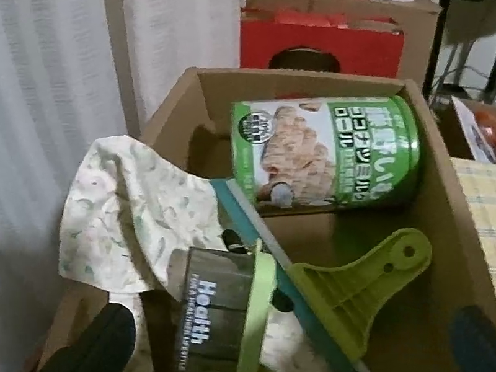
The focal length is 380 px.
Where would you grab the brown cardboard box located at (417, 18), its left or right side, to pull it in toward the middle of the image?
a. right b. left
b
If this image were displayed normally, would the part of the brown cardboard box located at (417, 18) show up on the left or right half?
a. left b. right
b
